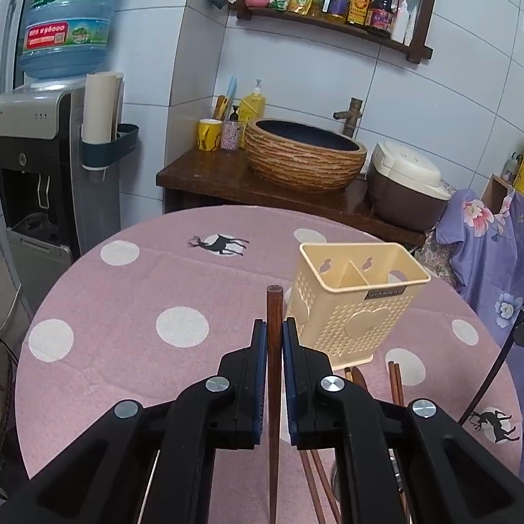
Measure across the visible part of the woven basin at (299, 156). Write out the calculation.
Physical size: about 33.7 cm
Edge pixels: (244, 140), (357, 173)
Size in the image = sqrt((357 - 244)^2 + (173 - 140)^2) = 118 px
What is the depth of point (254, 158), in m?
0.813
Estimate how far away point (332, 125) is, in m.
1.076
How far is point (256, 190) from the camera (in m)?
0.779
